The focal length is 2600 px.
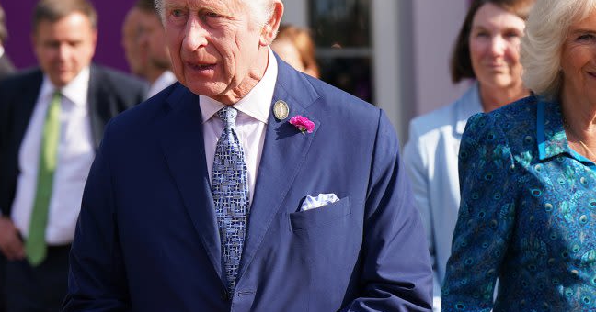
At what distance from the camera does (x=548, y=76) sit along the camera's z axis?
651 cm

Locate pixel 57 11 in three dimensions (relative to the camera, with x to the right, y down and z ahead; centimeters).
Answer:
(-113, -68, 1234)

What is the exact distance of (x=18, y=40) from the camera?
17.0 meters

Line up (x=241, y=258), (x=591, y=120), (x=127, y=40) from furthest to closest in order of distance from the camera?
(x=127, y=40), (x=591, y=120), (x=241, y=258)

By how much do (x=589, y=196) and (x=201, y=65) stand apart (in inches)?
47.2

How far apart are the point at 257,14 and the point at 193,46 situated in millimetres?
215

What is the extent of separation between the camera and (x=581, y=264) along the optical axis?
6174 millimetres

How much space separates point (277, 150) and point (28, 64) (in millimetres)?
11583

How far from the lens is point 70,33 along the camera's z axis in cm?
1218

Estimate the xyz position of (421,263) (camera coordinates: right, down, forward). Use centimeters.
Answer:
(28, 24, 579)

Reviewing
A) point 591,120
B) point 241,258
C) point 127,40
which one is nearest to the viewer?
point 241,258

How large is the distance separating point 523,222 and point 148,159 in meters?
1.05

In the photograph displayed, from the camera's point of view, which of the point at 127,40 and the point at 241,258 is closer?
the point at 241,258

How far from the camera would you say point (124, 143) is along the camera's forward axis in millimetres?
5759

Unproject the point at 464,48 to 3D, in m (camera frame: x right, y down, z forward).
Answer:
(0.59, -0.38, 9.18)

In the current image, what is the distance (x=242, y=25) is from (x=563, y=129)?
1.19m

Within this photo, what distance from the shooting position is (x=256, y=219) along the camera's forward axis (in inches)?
215

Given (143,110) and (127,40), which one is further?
(127,40)

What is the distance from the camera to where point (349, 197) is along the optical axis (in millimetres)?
5573

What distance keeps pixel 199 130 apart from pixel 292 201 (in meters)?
0.31

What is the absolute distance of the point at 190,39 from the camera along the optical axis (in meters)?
5.41

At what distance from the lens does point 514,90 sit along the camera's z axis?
29.4 feet

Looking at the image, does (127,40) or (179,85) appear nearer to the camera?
(179,85)
